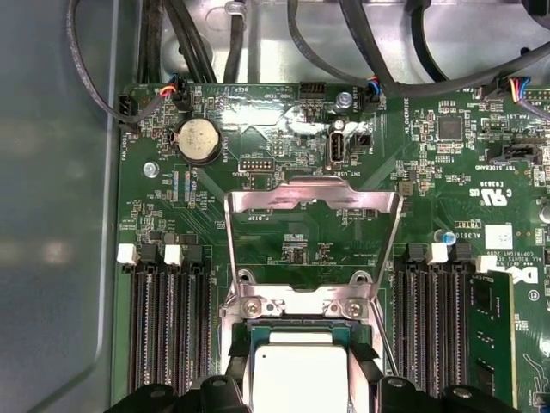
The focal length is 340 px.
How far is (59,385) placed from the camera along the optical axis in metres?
0.127

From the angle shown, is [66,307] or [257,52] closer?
[66,307]

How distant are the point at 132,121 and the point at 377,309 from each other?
0.463ft

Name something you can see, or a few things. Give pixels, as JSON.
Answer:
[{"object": "cpu cover", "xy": [313, 196]}]

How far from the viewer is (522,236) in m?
0.162

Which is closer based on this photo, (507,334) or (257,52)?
(507,334)

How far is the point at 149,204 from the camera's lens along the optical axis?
0.166 meters

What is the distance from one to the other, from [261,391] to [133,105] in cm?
14.3

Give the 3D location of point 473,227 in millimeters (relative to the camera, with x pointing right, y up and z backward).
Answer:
(96, -8, -163)

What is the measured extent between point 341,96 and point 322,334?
0.368ft

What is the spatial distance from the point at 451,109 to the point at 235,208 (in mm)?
121

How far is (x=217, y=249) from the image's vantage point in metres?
0.164

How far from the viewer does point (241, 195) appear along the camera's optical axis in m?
0.117

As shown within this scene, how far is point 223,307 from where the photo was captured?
15.9 centimetres

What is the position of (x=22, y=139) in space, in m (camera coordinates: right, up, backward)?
(-0.081, 0.023, -0.109)

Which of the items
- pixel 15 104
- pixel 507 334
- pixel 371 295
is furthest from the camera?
pixel 371 295

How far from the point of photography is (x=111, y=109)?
145 mm

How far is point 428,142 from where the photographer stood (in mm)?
166
